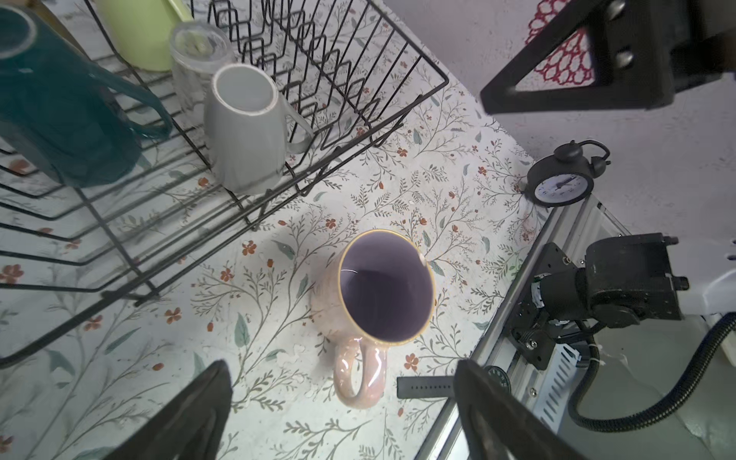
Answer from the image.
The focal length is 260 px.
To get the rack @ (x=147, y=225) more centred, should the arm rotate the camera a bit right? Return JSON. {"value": "no"}
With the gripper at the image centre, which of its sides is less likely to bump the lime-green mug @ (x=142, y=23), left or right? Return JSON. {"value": "right"}
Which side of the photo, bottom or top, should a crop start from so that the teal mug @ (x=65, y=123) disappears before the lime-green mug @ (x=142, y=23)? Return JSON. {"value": "bottom"}
